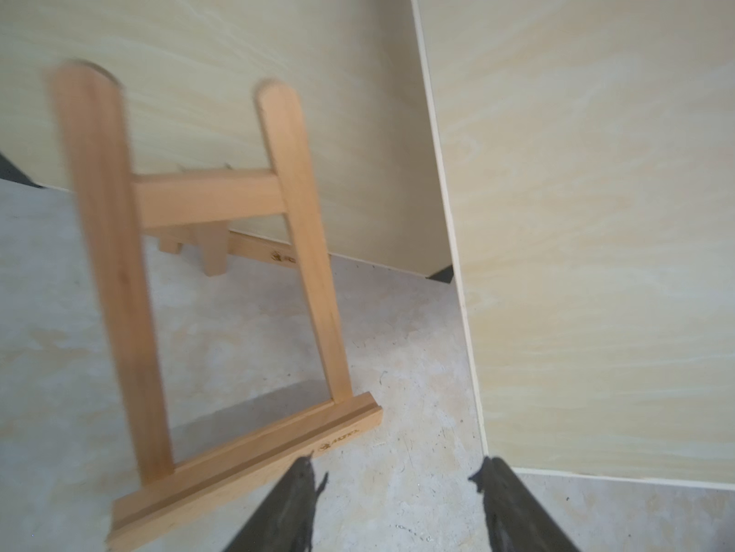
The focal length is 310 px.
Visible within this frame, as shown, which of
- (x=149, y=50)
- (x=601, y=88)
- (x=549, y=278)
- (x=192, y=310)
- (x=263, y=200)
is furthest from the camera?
(x=192, y=310)

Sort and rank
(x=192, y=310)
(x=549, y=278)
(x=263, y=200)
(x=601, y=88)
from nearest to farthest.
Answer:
(x=601, y=88)
(x=549, y=278)
(x=263, y=200)
(x=192, y=310)

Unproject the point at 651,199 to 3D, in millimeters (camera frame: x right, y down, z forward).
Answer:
(109, -28, 111)

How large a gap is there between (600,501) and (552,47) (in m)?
0.445

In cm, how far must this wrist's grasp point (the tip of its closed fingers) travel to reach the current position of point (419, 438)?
25.1

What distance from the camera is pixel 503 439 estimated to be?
0.163 m

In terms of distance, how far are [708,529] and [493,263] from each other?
53.4 cm

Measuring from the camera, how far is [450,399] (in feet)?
1.139

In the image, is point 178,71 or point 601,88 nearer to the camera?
point 601,88

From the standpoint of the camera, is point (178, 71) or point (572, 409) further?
point (178, 71)

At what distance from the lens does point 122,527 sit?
0.192m

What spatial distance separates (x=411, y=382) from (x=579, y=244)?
0.257 m

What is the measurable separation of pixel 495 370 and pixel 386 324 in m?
0.224

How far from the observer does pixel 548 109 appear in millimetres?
119

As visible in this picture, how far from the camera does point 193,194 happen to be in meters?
0.150

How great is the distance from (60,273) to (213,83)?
226mm

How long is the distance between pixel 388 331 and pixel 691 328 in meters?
0.281

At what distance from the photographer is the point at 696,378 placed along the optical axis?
11.9cm

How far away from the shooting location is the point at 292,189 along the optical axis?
16.5cm

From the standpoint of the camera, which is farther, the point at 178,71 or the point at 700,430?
the point at 178,71

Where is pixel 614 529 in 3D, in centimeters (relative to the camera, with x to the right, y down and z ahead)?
(28.4, 27.2, 31.8)

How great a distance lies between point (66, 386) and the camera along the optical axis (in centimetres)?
26.8

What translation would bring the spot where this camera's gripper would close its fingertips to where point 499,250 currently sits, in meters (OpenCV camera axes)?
(0.055, -0.066, 0.050)

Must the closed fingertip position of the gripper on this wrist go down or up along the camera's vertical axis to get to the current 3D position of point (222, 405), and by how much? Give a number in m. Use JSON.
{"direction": "down", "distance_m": 0.057}

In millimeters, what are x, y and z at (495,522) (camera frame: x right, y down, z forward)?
(34, 60, 75)

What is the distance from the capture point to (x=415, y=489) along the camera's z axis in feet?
0.945

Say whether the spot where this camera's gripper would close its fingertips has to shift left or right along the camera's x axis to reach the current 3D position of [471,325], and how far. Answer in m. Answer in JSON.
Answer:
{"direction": "right", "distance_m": 0.047}
